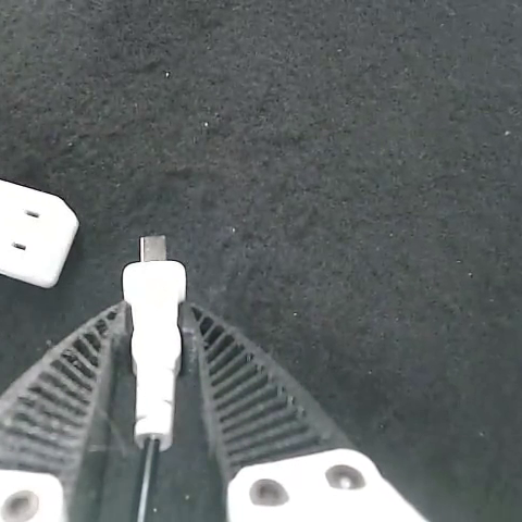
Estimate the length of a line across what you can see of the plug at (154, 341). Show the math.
True size ~ 5.3 cm
Endpoints: (154, 236), (154, 443)
Size in the image = 443 - 236 = 207 px
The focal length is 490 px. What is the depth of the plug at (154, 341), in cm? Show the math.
Distance = focal length * true size / size in the image = 490 * 5.3 / 207 = 12.5 cm
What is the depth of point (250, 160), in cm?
19.7
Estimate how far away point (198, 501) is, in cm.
16.3
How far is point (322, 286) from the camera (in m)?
0.184
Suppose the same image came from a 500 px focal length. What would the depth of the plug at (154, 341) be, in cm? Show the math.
Distance = focal length * true size / size in the image = 500 * 5.3 / 207 = 12.8 cm
